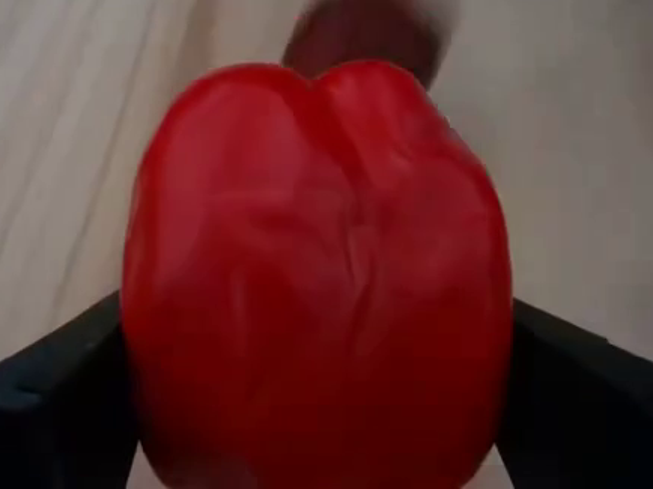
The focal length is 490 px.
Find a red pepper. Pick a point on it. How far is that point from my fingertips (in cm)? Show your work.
Where the fingertips would meet: at (318, 308), depth ≈ 11.0 cm
Red pepper: at (318, 318), depth ≈ 6.7 cm
Forward = object depth - fingertip depth = 6.7 - 11.0 = -4.3 cm
Right of the fingertips ≈ -0.4 cm
Down from the fingertips ≈ -0.6 cm
Straight-line distance = sqrt(forward^2 + right^2 + down^2) = sqrt((-4.3)^2 + (-0.4)^2 + (-0.6)^2) = 4.4 cm
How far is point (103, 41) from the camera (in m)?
0.326
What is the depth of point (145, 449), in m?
0.083
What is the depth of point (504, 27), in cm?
31.3
